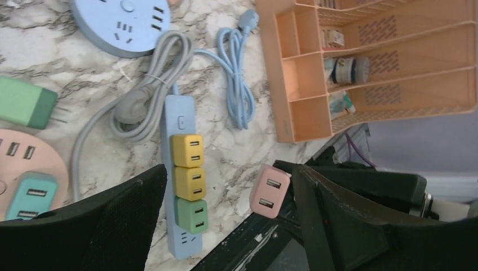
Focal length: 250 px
<question>Does reaching the blue strip at (181, 115) mean moving the hand left or right?</question>
<answer>Left.</answer>
<question>Suppose you drive the end effector forward by 0.7 inches. Would you still come up short of the green cube at (191, 214)? (yes/no)</question>
<answer>Yes.</answer>
<question>Q: lateral offset of the green cube at (191, 214) from the end effector's fingertips.</question>
<answer>2.1 inches left.</answer>
<question>How deep is the blue strip at (181, 115) relative to the fingertips, in the gripper's pointing direction?</question>
<answer>About 6.3 inches.</answer>
